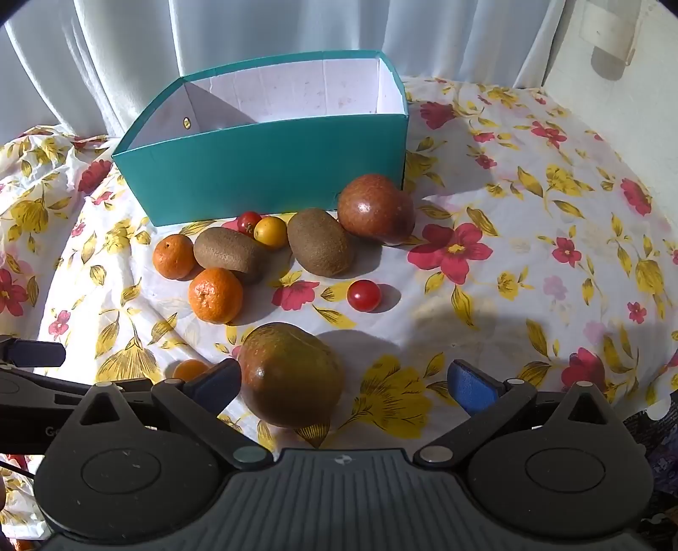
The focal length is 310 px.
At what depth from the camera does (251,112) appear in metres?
0.41

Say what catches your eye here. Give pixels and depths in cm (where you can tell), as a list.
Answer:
- crumpled floral cloth [529,211]: 31.2 cm
- reddish-green apple [293,373]: 17.0 cm
- pale wall [614,106]
- teal box [263,169]: 26.4 cm

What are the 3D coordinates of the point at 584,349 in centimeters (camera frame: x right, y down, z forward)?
(22.4, 5.8, 22.5)

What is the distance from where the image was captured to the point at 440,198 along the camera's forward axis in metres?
0.32

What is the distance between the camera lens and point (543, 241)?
0.29 meters

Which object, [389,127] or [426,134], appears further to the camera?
[426,134]

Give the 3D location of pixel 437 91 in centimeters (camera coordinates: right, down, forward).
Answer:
(16.7, -34.5, 46.7)

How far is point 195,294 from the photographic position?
0.758 ft

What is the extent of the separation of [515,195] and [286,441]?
34.9 centimetres

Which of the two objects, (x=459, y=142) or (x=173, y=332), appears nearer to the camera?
(x=173, y=332)

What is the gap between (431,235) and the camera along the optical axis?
294 mm

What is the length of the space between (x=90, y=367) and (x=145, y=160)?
0.21 meters

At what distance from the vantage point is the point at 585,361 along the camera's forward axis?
0.22m

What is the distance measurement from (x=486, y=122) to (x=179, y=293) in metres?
0.48

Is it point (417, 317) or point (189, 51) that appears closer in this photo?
point (417, 317)

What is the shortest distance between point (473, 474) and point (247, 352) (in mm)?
156

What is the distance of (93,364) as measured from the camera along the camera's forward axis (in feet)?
0.76

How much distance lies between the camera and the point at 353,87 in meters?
0.38
